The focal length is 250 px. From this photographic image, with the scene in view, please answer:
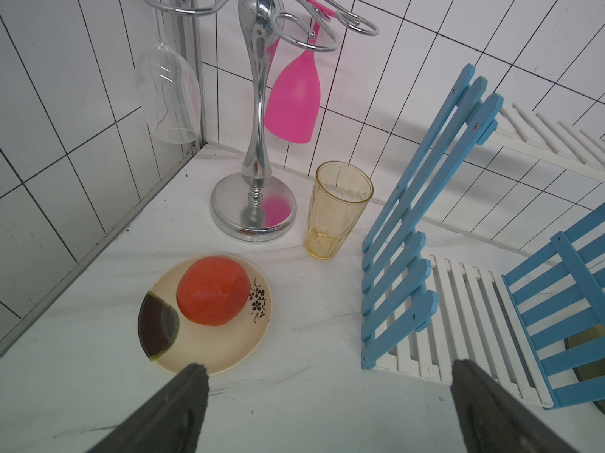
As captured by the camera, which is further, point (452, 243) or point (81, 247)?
point (452, 243)

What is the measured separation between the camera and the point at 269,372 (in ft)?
1.011

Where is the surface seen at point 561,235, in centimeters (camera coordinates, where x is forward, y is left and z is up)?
(37.8, -41.2, -1.3)

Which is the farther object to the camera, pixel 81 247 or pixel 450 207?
pixel 450 207

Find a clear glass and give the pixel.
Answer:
[167,98]

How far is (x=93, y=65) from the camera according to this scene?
337 mm

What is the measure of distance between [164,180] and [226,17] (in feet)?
0.959

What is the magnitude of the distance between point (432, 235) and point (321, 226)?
30.1cm

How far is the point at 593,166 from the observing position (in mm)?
216

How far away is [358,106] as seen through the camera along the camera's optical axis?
46.9cm

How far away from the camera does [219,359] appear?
30.1 cm

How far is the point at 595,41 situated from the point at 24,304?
854 mm

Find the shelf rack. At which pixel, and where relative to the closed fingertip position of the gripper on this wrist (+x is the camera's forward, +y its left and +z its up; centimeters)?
[444, 137], offset (17.1, -14.8, 14.1)

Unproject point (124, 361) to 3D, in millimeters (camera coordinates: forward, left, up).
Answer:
(288, 192, -138)

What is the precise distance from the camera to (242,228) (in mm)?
409

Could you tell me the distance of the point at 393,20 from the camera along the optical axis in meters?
0.383

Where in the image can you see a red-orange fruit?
(212, 290)

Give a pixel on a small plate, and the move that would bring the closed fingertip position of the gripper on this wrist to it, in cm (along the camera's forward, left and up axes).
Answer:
(220,348), offset (21.4, 10.3, -8.6)

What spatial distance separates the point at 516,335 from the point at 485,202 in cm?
25.6

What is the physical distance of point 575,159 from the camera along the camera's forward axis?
218mm

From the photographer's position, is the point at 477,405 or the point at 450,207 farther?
the point at 450,207
